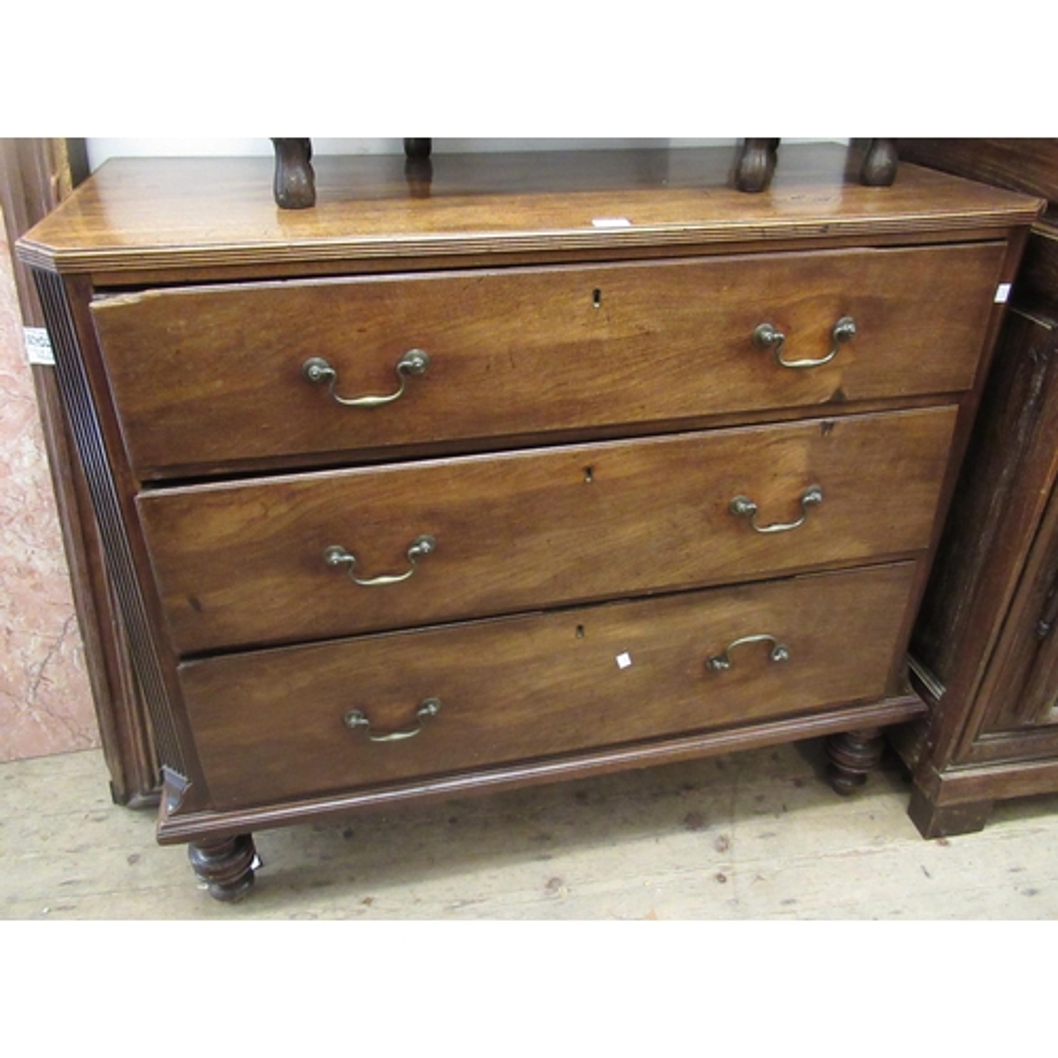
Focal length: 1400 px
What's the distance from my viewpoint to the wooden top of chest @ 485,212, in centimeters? 152
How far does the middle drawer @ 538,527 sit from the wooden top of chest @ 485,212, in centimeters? 36
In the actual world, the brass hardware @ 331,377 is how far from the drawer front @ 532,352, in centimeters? 22
